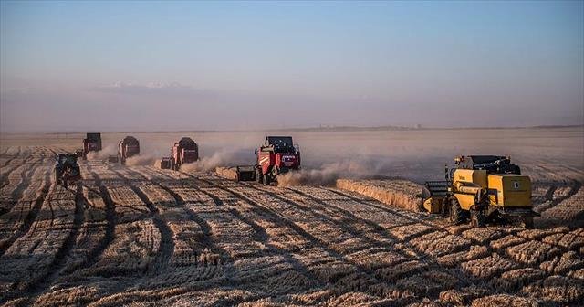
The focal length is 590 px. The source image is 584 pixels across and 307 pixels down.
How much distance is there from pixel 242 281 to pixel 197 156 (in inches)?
1476

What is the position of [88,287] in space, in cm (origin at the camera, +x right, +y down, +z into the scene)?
(-428, 282, 1254)

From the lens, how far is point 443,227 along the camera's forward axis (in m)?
18.9

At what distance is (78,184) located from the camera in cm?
3691

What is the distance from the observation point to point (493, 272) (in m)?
13.1

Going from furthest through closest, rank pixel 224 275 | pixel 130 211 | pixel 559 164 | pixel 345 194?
pixel 559 164
pixel 345 194
pixel 130 211
pixel 224 275

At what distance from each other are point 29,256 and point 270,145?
20411mm

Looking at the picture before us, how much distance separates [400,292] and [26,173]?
1672 inches

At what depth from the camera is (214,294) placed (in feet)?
39.0

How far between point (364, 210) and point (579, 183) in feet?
56.2

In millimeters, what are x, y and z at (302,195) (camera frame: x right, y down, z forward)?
(504, 2036, 28531)

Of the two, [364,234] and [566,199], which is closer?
[364,234]

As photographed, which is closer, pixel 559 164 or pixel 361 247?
pixel 361 247

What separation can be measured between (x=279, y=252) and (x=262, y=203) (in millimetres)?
10221

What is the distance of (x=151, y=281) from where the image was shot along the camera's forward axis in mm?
13062

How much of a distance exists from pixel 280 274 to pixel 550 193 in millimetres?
19785

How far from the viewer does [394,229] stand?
61.9 ft

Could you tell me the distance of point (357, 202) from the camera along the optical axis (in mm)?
26109

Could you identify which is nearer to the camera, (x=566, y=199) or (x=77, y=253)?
(x=77, y=253)

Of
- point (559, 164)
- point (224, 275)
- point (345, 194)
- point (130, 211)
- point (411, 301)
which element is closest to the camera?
point (411, 301)

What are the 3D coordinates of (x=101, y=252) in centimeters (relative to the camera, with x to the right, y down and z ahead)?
(-523, 272, 1636)

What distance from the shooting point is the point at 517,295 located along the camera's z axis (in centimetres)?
1156

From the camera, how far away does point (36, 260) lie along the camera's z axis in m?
15.3
